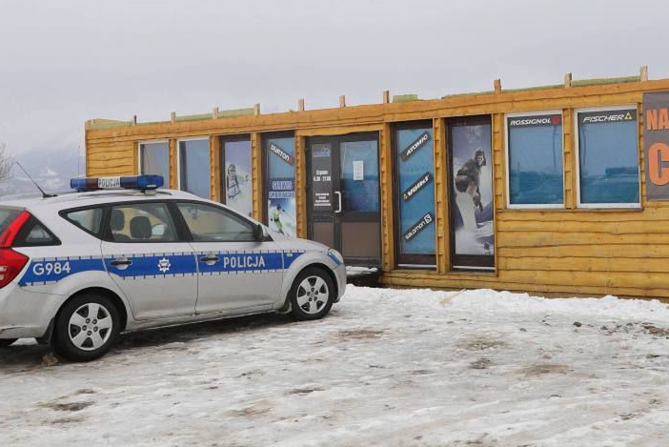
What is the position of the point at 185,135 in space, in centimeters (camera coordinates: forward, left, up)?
(1639, 273, 161)

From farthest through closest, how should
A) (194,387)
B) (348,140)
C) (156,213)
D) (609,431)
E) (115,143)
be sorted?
(115,143) > (348,140) > (156,213) > (194,387) > (609,431)

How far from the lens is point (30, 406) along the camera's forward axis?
21.5 feet

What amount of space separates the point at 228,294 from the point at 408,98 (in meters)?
5.65

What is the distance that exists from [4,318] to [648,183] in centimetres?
788

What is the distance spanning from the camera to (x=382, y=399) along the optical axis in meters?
6.28

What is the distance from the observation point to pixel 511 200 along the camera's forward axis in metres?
12.6

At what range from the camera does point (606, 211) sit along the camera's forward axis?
11684mm

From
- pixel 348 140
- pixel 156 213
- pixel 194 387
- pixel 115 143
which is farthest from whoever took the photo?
pixel 115 143

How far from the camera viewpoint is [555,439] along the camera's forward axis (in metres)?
5.08

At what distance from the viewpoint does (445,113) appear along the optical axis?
13129 millimetres

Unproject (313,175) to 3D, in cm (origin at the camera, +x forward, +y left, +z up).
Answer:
(1484, 36, 80)

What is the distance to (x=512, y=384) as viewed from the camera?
6.62 metres

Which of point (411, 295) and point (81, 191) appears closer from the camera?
point (81, 191)

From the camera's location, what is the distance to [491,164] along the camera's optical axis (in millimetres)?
12891

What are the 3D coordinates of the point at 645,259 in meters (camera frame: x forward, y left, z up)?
(11.37, -4.04, -0.47)

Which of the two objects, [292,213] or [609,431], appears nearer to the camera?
[609,431]

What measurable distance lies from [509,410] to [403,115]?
27.2 ft

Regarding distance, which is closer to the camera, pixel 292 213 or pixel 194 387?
pixel 194 387

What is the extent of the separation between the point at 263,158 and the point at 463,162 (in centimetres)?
390

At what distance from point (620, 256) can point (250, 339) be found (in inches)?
210

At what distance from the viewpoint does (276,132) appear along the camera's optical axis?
1523 cm

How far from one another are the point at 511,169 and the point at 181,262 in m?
5.63
